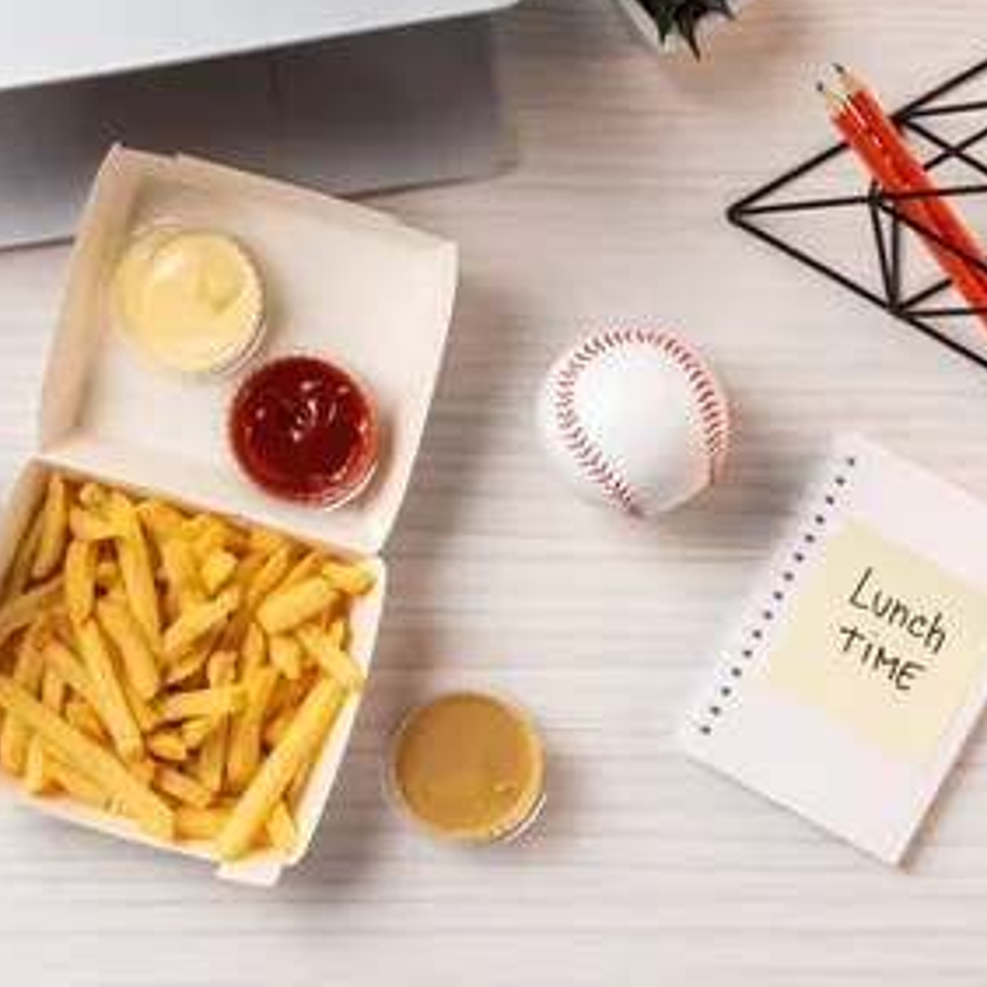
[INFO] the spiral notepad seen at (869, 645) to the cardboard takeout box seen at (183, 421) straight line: 28.3 centimetres
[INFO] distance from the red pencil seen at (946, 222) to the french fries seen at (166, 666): 35.0 centimetres
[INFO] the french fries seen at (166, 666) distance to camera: 93.5 centimetres
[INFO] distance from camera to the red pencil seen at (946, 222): 94.1 centimetres
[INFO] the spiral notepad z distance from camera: 94.3 centimetres
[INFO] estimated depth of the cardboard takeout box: 97.0 centimetres
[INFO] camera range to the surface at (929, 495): 95.1 centimetres
